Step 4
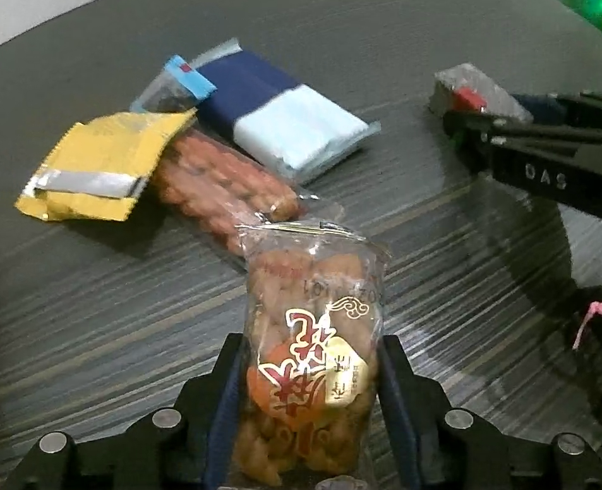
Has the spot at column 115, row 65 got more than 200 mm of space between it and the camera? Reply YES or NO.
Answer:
YES.
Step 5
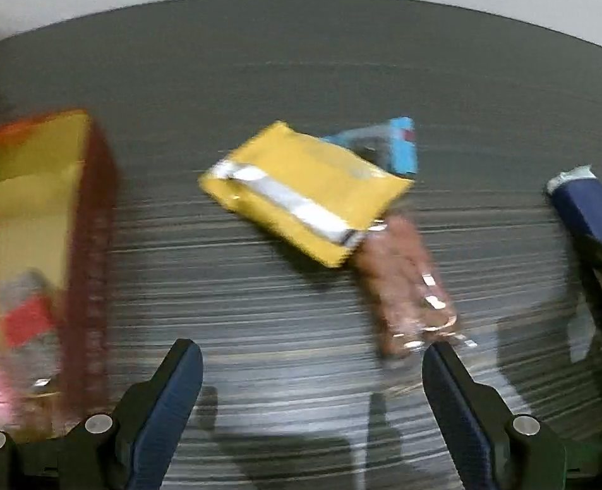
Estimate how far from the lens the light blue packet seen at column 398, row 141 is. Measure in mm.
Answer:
233
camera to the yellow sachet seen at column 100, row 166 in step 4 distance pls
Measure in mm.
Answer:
177
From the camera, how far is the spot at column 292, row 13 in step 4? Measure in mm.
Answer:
293
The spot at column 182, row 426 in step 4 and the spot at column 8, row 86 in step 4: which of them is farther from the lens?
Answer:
spot at column 8, row 86 in step 4
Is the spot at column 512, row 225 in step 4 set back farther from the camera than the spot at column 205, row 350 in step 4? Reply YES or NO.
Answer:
YES.
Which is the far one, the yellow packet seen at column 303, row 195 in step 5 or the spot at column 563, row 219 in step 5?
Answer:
spot at column 563, row 219 in step 5
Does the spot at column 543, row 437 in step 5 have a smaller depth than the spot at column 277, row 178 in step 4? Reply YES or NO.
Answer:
YES.
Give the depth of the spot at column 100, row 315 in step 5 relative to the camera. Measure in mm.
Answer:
178
